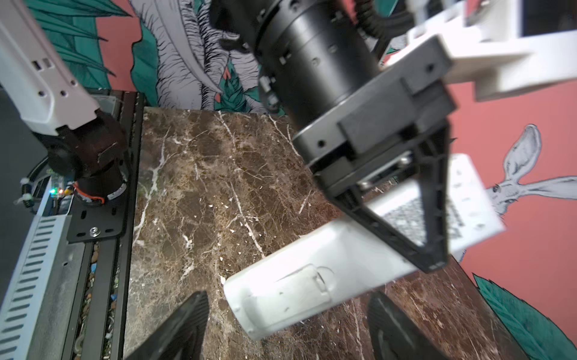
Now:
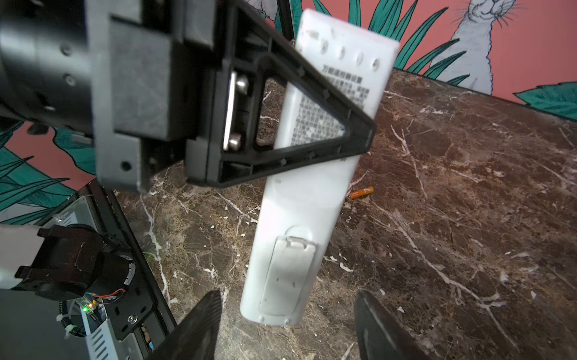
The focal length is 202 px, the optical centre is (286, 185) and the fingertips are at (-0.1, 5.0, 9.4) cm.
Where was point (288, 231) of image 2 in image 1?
[321, 268]
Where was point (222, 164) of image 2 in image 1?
[346, 189]
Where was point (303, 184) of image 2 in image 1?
[364, 248]
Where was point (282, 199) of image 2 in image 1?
[339, 243]
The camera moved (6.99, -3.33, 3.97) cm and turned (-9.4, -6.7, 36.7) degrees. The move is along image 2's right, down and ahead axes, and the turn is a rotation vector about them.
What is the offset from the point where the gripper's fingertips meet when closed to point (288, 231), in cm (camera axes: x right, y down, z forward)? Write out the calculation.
Match in image 1: (321, 268)
Lens distortion: small
Corrected for the turn = (321, 268) rotated by (9.4, 6.7, -36.7) degrees = (375, 192)
Shift in x = 375 − 288 = 87 px
Pixels from centre = 375 − 286 = 89 px
Depth = (focal length × move right − pixels from centre × move ahead) ÷ shift = (202 × 6.99 − 89 × 3.97) ÷ 87 = (1411.98 − 353.33) ÷ 87 = 1058.65 ÷ 87 = 12.2 cm
Right of the camera ≈ 0.2 cm
Down from the camera ≈ 2.6 cm
Offset = (right, down, depth) − fingertips = (0.2, 2.6, 12.2) − (-0.1, 5.0, 9.4) = (0.3, -2.4, 2.8) cm
If I closed now, would that point be between the fingertips? no
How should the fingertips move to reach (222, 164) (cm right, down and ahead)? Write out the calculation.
Match in image 1: (346, 189)
Lens distortion: small
Corrected for the turn = (346, 189) rotated by (9.4, 6.7, -36.7) degrees = (352, 110)
Shift in x = 352 − 222 = 130 px
Pixels from centre = 352 − 286 = 66 px
Depth = (focal length × move right − pixels from centre × move ahead) ÷ shift = (202 × 6.99 − 66 × 3.97) ÷ 130 = (1411.98 − 262.02) ÷ 130 = 1149.96 ÷ 130 = 8.8 cm
Right of the camera = (x − centre x) × depth ÷ focal length = (222 − 286) × 8.8 ÷ 202 = -2.8 cm
Down from the camera = (y − centre y) × depth ÷ focal length = (164 − 185) × 8.8 ÷ 202 = -0.9 cm
Offset = (right, down, depth) − fingertips = (-2.8, -0.9, 8.8) − (-0.1, 5.0, 9.4) = (-2.7, -5.9, -0.6) cm
If I closed now, would that point be between the fingertips? no
